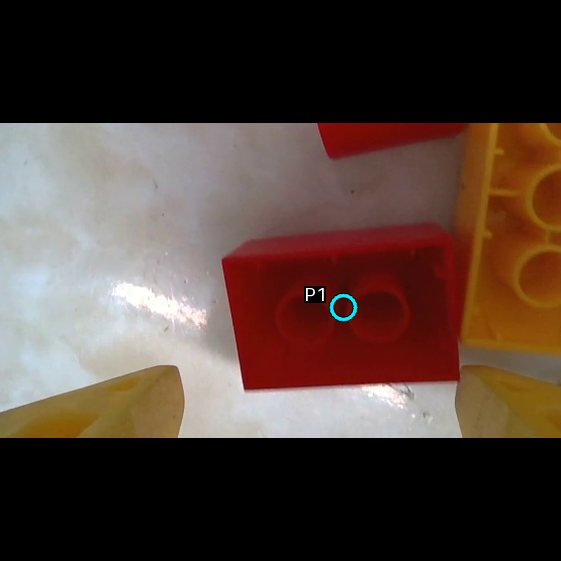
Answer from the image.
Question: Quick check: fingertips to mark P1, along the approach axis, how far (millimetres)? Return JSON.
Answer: {"estimate_mm": 7}

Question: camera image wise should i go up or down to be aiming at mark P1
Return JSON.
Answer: {"estimate": "up"}

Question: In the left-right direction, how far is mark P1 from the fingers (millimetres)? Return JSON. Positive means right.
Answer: {"right_mm": 5}

